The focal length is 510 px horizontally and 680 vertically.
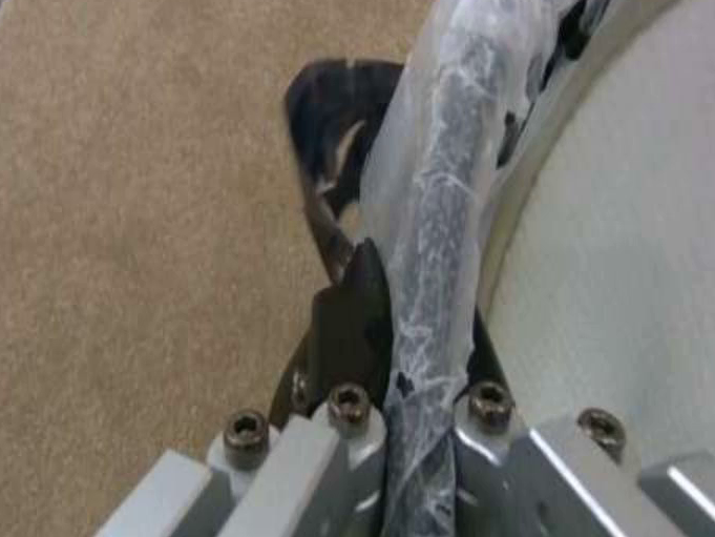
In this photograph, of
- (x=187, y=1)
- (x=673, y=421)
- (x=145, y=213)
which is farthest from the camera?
(x=187, y=1)

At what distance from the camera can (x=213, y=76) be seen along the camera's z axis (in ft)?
1.559

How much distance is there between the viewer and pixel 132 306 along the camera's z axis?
15.54 inches

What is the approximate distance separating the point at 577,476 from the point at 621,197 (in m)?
0.090

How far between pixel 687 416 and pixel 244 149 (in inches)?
15.07

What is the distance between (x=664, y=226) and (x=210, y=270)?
339 mm

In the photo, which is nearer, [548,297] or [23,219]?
[548,297]

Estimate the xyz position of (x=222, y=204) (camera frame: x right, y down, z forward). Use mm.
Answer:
(-115, -41, 436)

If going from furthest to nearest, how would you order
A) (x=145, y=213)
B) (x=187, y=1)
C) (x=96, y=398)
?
(x=187, y=1), (x=145, y=213), (x=96, y=398)

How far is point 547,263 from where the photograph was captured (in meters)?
0.154

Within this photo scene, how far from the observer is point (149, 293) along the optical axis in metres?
0.400

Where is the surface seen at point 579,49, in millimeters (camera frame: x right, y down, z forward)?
(55, -41, 130)

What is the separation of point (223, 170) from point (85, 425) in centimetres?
18.9

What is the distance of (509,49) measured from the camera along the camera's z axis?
105mm

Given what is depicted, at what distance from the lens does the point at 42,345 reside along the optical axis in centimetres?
37.4

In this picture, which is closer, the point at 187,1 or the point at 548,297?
the point at 548,297

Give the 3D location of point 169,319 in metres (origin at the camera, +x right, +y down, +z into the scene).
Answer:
(-0.147, 0.030, 0.397)

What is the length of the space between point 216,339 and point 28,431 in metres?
0.139

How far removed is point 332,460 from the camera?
83mm

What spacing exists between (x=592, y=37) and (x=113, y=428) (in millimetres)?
357

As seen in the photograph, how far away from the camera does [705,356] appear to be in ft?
0.467

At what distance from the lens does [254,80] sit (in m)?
0.482

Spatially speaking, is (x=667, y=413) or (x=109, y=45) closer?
(x=667, y=413)
